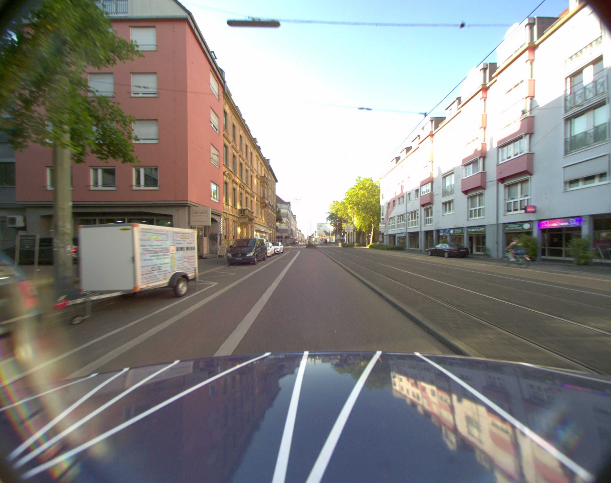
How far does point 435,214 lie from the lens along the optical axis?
28254 mm

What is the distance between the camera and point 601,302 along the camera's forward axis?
22.8 ft

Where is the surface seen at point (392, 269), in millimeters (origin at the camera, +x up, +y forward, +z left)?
(-1854, 13960, -5653)

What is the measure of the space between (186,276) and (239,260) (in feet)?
23.0

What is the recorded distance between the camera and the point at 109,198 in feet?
45.6

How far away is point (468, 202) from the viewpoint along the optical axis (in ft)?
73.3

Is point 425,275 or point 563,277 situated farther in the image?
point 563,277

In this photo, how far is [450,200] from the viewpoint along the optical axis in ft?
83.2

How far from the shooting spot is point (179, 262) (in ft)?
21.4

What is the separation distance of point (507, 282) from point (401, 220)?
31676 mm

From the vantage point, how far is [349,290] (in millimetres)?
8208

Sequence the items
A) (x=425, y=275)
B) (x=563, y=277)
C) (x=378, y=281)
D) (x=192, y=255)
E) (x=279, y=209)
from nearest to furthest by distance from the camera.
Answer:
(x=192, y=255) → (x=378, y=281) → (x=425, y=275) → (x=563, y=277) → (x=279, y=209)

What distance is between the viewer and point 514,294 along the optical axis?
293 inches

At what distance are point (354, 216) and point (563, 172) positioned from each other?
4507 cm

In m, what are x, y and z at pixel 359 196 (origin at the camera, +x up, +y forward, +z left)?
(10.97, 52.65, -13.04)

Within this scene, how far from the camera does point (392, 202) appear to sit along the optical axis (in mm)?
42715

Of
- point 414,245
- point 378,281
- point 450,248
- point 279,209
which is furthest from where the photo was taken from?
point 279,209

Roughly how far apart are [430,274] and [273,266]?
375 inches

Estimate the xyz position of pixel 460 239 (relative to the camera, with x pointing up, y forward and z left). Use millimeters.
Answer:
(207, 23616, -17023)

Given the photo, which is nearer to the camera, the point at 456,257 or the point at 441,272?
the point at 441,272

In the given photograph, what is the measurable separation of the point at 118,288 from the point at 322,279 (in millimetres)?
7981

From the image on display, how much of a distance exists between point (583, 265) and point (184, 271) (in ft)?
69.2

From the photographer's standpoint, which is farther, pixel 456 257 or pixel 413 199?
pixel 413 199
